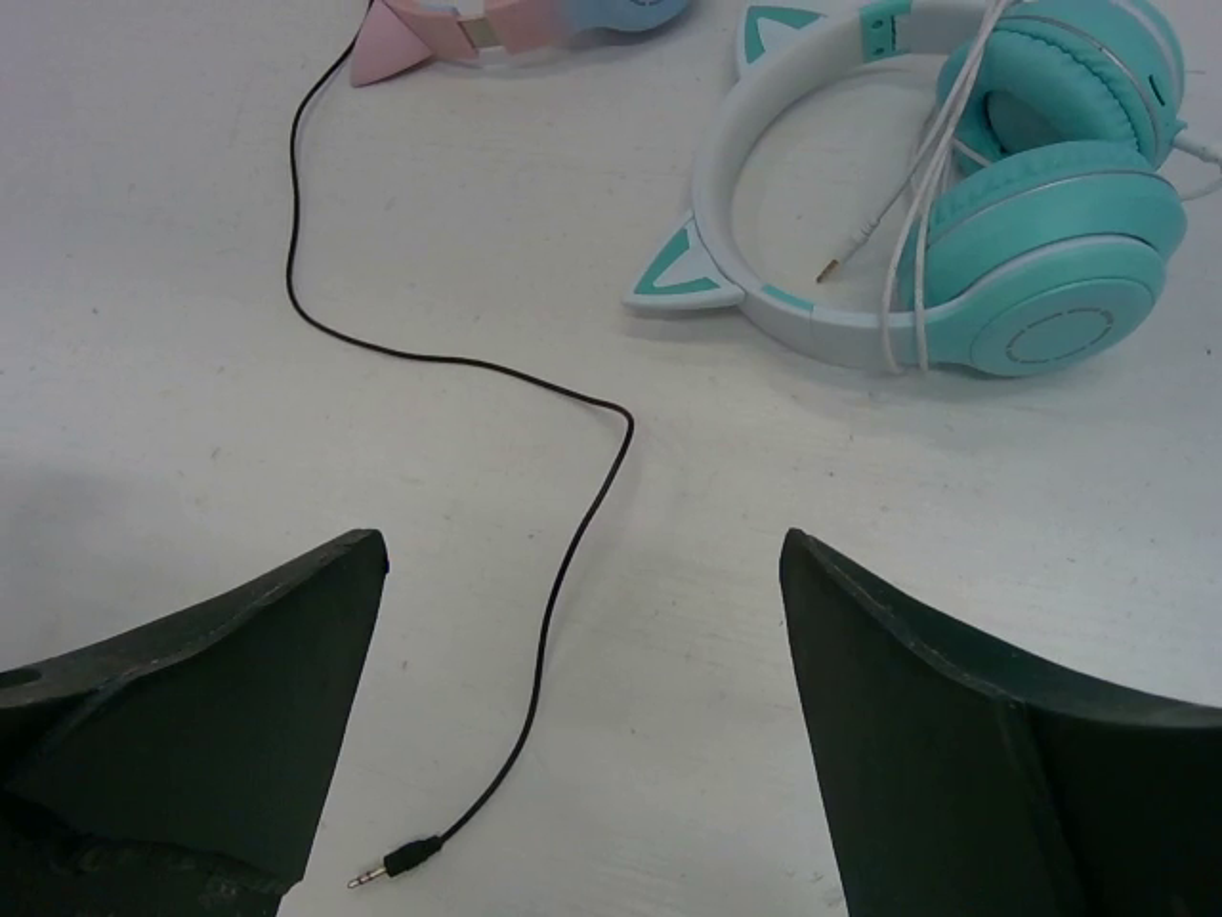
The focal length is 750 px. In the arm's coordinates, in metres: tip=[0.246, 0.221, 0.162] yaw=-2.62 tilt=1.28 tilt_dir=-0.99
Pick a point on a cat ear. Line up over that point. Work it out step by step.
Cat ear: pixel (680, 281)
Going straight down, the gripper lands at: (672, 659)
Gap right in the picture ≈ 0.010 m
Gap up in the picture ≈ 0.149 m
Picture right, in the arm's axes = (cos(yaw), sin(yaw)) = (cos(-2.62), sin(-2.62)) = (-0.867, -0.498)
Picture up, in the arm's axes = (-sin(yaw), cos(yaw)) = (0.498, -0.867)
Move = gap right × picture right + gap up × picture up = 0.010 × (-0.867, -0.498) + 0.149 × (0.498, -0.867) = (0.066, -0.134) m
Goal = tip + move = (0.246, 0.221) + (0.066, -0.134) = (0.312, 0.087) m
Distance to move = √(0.066² + (-0.134)²) = 0.149 m
Lined up to begin with (within 0.02 m)? 0.149 ≥ 0.02, so no
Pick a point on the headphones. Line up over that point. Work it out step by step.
Headphones: pixel (1037, 258)
Going straight down, the gripper lands at: (672, 659)
Gap right in the picture ≈ 0.129 m
Gap up in the picture ≈ 0.112 m
Picture right, in the arm's axes = (cos(yaw), sin(yaw)) = (cos(-2.62), sin(-2.62)) = (-0.867, -0.498)
Picture up, in the arm's axes = (-sin(yaw), cos(yaw)) = (0.498, -0.867)
Move = gap right × picture right + gap up × picture up = 0.129 × (-0.867, -0.498) + 0.112 × (0.498, -0.867) = (-0.056, -0.161) m
Goal = tip + move = (0.246, 0.221) + (-0.056, -0.161) = (0.190, 0.060) m
Distance to move = √((-0.056)² + (-0.161)²) = 0.170 m
Lined up to begin with (within 0.02 m)? 0.170 ≥ 0.02, so no
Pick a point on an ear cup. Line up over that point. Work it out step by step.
Ear cup: pixel (1075, 67)
Going straight down, the gripper lands at: (672, 659)
Gap right in the picture ≈ 0.153 m
Gap up in the picture ≈ 0.182 m
Picture right, in the arm's axes = (cos(yaw), sin(yaw)) = (cos(-2.62), sin(-2.62)) = (-0.867, -0.498)
Picture up, in the arm's axes = (-sin(yaw), cos(yaw)) = (0.498, -0.867)
Move = gap right × picture right + gap up × picture up = 0.153 × (-0.867, -0.498) + 0.182 × (0.498, -0.867) = (-0.042, -0.234) m
Goal = tip + move = (0.246, 0.221) + (-0.042, -0.234) = (0.204, -0.013) m
Distance to move = √((-0.042)² + (-0.234)²) = 0.238 m
Lined up to begin with (within 0.02 m)? 0.238 ≥ 0.02, so no
